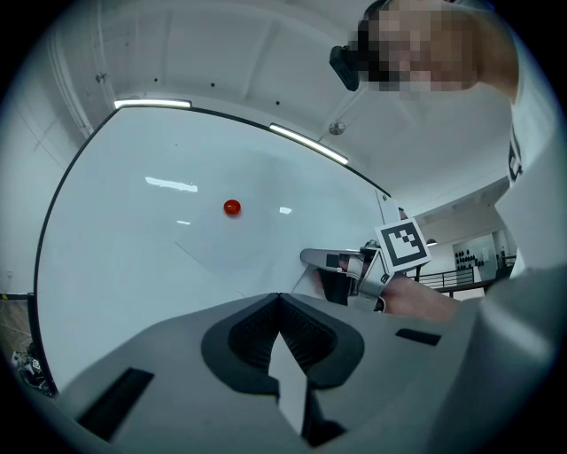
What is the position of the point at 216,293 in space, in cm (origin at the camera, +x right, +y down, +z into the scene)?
(-10.2, 10.2, 18.1)

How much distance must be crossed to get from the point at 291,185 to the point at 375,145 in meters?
3.06

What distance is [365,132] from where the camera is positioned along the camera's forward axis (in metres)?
1.94

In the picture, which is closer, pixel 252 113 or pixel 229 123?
pixel 229 123

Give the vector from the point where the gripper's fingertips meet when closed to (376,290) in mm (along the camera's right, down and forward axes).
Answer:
(115, 31, 36)

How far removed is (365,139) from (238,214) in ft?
9.85

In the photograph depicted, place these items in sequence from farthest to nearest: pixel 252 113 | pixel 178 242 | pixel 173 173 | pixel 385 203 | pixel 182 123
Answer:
pixel 252 113
pixel 385 203
pixel 182 123
pixel 173 173
pixel 178 242

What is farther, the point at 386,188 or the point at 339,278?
the point at 386,188

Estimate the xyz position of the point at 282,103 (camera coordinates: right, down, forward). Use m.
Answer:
(-0.012, -1.995, 1.702)

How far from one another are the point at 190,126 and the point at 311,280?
453mm

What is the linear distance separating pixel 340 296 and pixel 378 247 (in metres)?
0.11

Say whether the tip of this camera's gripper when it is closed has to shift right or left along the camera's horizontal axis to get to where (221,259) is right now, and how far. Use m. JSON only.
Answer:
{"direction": "left", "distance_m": 0.107}

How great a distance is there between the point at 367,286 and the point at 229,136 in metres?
0.41

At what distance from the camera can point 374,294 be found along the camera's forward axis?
0.15 meters

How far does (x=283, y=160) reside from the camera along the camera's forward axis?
0.32m

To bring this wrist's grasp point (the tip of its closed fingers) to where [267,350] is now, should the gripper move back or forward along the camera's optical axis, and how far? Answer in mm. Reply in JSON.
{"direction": "back", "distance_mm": 29}

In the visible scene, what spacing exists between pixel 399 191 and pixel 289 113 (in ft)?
8.01

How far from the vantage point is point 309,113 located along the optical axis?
72.88 inches

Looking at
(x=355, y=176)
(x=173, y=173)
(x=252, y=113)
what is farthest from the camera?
(x=252, y=113)

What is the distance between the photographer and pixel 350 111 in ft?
5.26

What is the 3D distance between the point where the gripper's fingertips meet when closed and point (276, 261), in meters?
0.13

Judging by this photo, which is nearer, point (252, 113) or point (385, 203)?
point (385, 203)

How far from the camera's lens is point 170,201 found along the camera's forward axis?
18.7 cm

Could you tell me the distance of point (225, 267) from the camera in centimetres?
19.9

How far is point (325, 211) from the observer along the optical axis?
1.085 ft

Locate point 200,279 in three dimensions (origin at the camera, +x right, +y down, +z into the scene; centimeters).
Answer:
(-12.5, 8.1, 17.7)

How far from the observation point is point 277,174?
0.30 m
